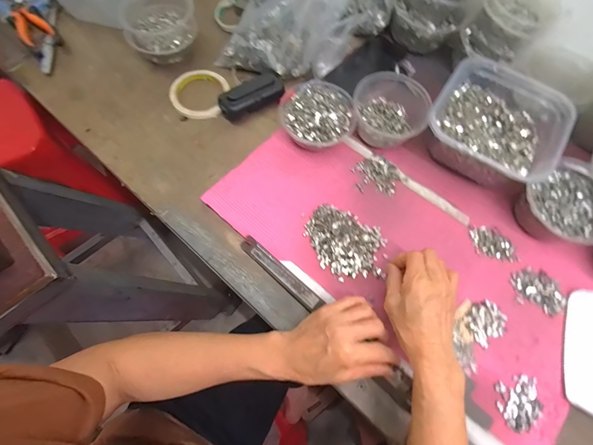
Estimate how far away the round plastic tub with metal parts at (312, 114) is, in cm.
46.1
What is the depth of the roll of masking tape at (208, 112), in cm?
50.2
